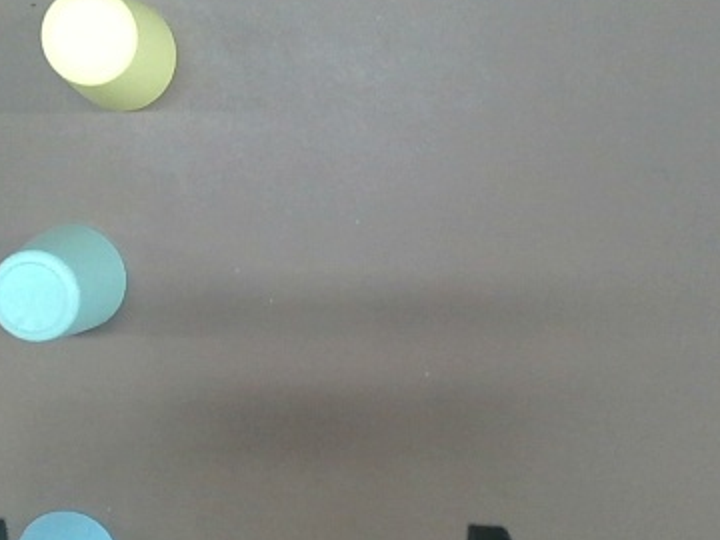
* **viewer distance to point (157,385):** 552 millimeters.
* **viewer distance to point (615,349):** 569 millimeters.
* **point (231,491) depth from viewpoint:** 566 millimeters.
* **farther object (point (321,163) | point (57,49)):** Point (321,163).
* **depth reading for point (511,439):** 574 millimeters.
* **point (205,467) observed depth:** 563 millimeters.
